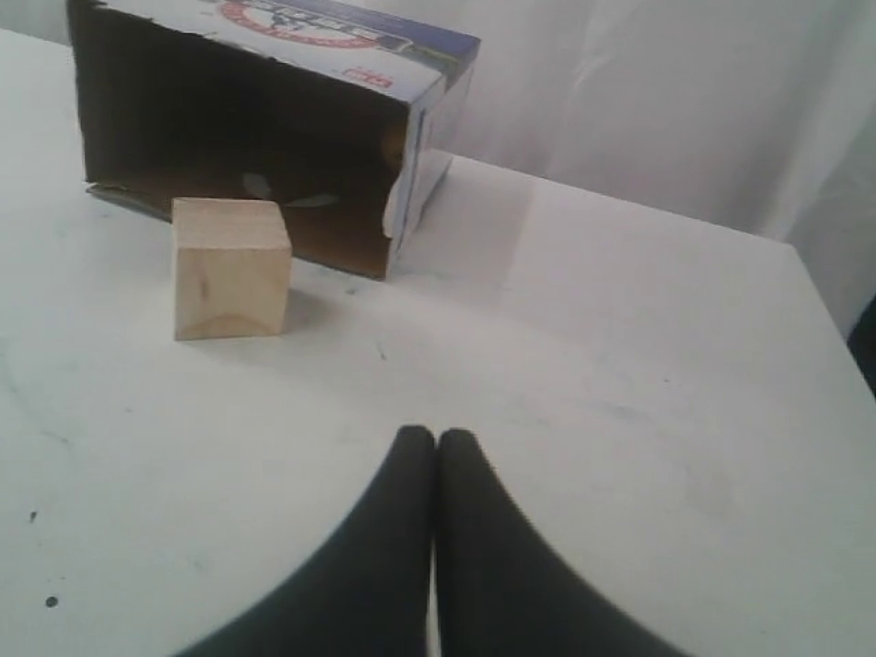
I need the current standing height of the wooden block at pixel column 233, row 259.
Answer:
6.0 centimetres
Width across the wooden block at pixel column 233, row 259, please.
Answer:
6.0 centimetres
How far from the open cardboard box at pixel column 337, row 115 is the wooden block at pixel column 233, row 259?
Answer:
12.9 centimetres
